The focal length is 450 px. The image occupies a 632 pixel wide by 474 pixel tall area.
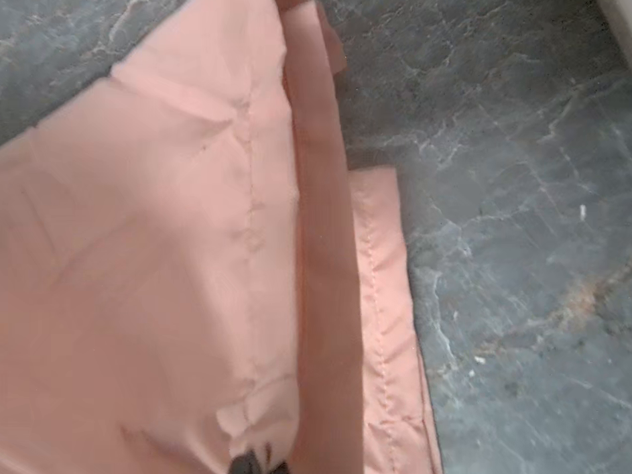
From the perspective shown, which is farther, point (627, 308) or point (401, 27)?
point (401, 27)

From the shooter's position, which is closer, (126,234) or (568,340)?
(568,340)

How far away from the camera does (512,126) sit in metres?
0.23

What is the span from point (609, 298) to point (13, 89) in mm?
382

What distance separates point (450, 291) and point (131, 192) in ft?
0.62

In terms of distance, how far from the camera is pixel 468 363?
227 millimetres

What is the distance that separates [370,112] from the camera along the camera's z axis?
24.1 cm

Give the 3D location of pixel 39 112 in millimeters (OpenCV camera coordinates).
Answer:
(-198, -83, 298)

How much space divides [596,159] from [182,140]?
21.1 cm

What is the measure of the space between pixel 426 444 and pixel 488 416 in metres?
0.03

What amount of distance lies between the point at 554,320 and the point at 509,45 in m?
0.12

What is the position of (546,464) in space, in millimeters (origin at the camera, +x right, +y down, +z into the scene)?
(101, 95, 219)

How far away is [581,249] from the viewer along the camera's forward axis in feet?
0.71

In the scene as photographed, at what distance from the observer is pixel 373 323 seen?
23.5cm

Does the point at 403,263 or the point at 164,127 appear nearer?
the point at 403,263

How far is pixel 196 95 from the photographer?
259 mm

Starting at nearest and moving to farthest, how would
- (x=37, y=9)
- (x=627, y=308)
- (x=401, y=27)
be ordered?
1. (x=627, y=308)
2. (x=401, y=27)
3. (x=37, y=9)

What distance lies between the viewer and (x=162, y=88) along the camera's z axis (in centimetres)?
26.7

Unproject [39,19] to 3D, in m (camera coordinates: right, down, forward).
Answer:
(-0.201, -0.147, 0.301)

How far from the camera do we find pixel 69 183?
0.28 meters

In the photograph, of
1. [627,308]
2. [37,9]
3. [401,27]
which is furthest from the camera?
[37,9]

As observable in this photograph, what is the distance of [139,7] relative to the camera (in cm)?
27.9

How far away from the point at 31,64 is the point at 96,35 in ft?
0.20
